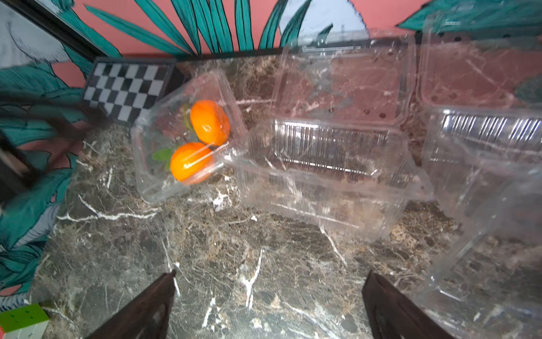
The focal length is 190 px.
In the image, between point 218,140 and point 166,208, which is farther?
point 166,208

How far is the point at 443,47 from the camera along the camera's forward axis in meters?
0.24

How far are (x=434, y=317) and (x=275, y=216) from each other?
191 mm

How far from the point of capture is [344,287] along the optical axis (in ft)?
0.72

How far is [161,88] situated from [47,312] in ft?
1.49

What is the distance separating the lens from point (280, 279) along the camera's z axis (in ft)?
0.80

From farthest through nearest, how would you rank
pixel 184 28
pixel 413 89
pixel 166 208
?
pixel 184 28, pixel 166 208, pixel 413 89

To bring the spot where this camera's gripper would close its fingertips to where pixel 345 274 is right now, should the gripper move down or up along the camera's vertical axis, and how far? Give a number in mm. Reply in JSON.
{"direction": "down", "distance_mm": 59}

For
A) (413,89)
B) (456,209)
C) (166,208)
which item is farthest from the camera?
(166,208)

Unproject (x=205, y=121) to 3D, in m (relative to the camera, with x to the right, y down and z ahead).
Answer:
(-0.085, -0.067, 0.257)

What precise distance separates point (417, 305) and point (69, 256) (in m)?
0.58

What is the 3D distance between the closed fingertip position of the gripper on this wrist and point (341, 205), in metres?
0.17

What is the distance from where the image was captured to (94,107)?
0.39 metres

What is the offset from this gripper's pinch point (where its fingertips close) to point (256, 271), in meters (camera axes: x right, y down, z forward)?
(-0.016, 0.071, 0.161)

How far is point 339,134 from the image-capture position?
0.861 ft

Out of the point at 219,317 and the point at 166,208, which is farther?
the point at 166,208

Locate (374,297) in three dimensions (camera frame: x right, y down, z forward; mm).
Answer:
(48, 52, 86)

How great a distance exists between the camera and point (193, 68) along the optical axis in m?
0.38

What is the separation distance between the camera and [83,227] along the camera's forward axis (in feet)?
1.25

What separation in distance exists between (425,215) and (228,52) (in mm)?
397

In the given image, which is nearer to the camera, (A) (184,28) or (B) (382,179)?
(B) (382,179)

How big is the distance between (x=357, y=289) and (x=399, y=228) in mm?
80

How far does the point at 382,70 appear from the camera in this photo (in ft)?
0.86

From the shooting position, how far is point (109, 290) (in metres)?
0.33

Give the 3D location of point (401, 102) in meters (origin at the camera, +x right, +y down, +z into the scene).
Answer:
(0.173, -0.087, 0.246)

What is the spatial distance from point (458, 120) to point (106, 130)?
2.044 feet

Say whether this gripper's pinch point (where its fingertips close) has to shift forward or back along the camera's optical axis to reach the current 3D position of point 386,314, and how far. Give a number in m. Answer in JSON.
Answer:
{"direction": "back", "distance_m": 0.017}
